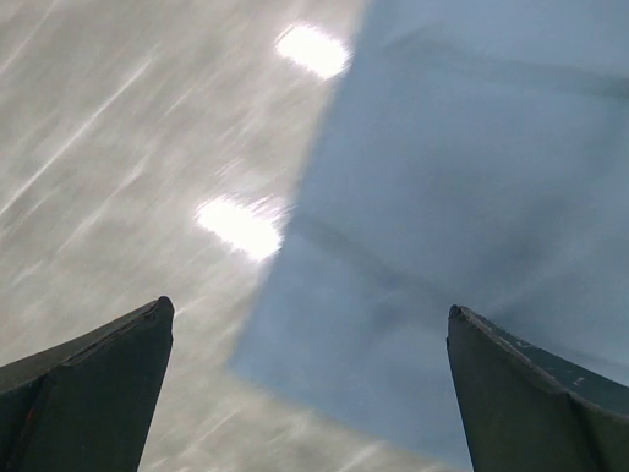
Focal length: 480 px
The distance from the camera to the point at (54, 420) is 8.6cm.
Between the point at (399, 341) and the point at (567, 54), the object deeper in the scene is the point at (399, 341).
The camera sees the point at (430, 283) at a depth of 23.6cm.
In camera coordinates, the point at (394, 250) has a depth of 23.6cm.
